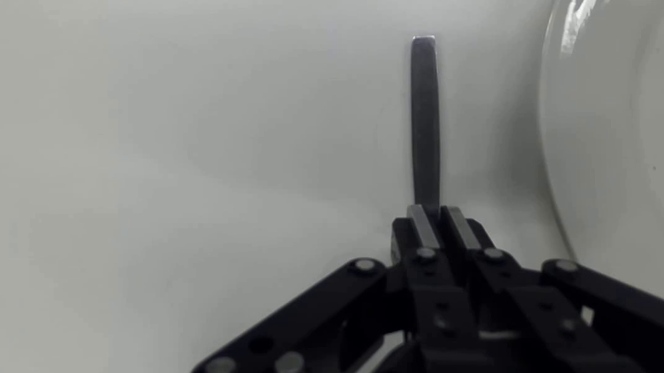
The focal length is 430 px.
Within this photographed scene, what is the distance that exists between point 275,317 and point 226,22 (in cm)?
13.8

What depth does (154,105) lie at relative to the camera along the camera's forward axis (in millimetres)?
185

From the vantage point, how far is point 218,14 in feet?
0.613

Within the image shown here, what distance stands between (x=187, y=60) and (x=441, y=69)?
0.357ft

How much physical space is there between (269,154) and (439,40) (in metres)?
0.087

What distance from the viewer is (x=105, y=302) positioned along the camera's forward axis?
178 millimetres

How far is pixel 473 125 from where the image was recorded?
0.572 feet

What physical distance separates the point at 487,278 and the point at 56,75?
192 millimetres

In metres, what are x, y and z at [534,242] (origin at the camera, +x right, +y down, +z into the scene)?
(0.082, 0.022, 0.168)

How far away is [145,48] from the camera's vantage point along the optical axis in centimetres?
18.8

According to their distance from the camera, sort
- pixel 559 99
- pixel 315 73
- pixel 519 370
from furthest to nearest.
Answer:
pixel 315 73, pixel 559 99, pixel 519 370

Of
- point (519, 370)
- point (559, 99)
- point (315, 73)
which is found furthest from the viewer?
point (315, 73)

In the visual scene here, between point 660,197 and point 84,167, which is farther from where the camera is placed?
point 84,167

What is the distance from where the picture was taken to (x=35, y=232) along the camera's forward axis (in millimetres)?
183

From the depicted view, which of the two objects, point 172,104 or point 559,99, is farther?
point 172,104

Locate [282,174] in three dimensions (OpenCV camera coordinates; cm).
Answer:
(-2.0, -0.5, 17.8)

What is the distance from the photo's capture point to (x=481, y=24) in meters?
0.178

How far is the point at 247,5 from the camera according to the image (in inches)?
7.34

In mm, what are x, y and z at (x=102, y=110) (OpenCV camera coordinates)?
(-98, -33, 186)

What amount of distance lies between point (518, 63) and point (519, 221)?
66mm

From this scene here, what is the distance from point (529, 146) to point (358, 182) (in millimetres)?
72

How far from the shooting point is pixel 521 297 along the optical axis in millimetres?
98
